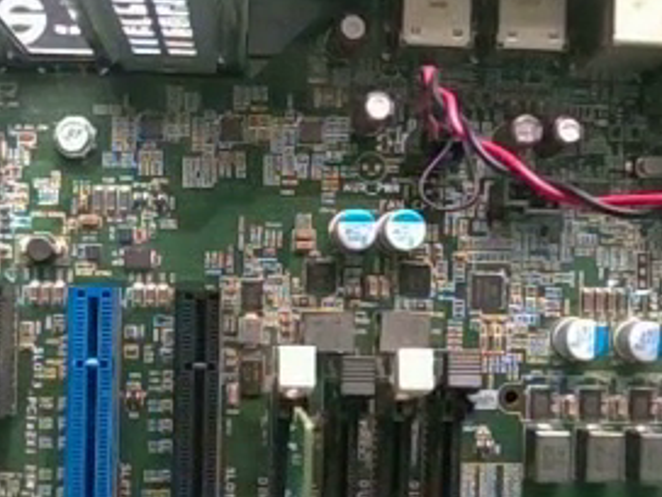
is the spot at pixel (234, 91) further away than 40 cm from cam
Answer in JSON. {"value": false}
